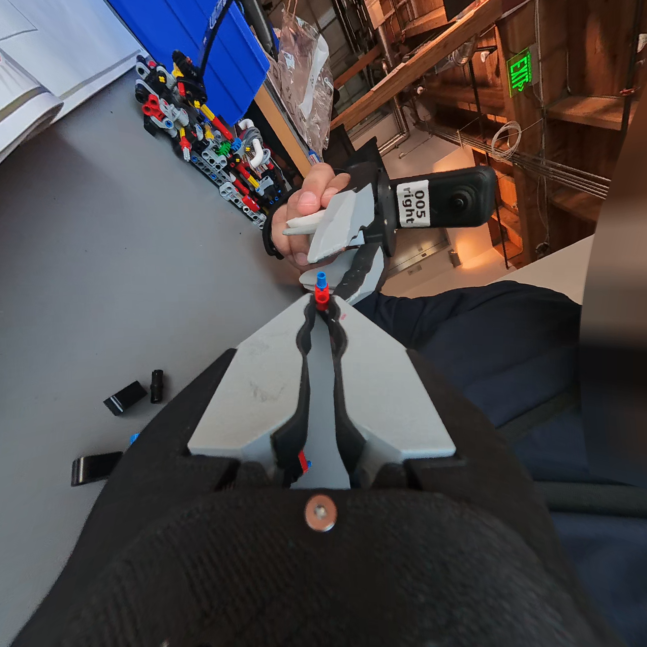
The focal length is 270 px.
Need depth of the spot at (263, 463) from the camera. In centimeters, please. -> About 6.8 cm from the camera.
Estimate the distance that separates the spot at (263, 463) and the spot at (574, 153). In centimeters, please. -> About 515.1 cm, straight-line.
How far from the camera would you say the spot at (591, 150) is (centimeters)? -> Roughly 318.6 cm.
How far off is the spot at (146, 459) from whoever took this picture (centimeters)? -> I'd say 6.2 cm.
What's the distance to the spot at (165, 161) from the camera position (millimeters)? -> I'd estimate 237 mm.
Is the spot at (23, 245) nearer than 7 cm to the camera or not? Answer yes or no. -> No
